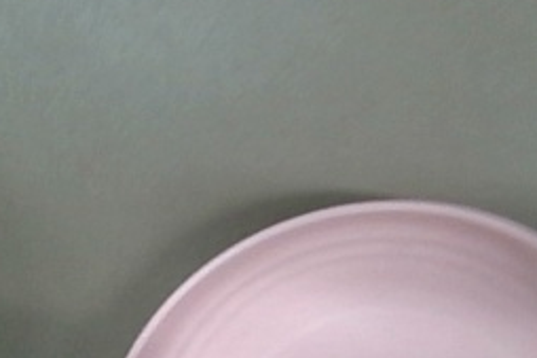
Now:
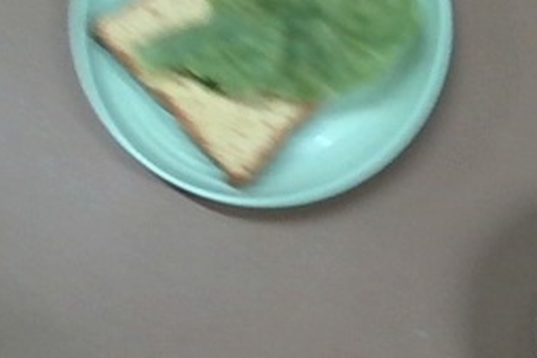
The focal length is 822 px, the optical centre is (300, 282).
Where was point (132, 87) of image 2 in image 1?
out of view
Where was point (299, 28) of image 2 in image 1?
out of view
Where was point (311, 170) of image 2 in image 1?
out of view
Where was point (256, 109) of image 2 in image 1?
out of view
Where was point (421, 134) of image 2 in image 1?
out of view
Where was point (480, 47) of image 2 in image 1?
out of view
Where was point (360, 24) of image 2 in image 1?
out of view
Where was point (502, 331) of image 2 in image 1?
out of view
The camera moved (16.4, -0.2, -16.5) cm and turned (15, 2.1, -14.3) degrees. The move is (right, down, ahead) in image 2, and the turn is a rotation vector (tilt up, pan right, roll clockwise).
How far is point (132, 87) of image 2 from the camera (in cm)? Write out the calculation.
Same point in image 1: out of view, so can't triangulate
Estimated depth ≈ 44.4 cm
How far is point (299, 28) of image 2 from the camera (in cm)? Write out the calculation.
Same point in image 1: out of view, so can't triangulate
Estimated depth ≈ 42.8 cm
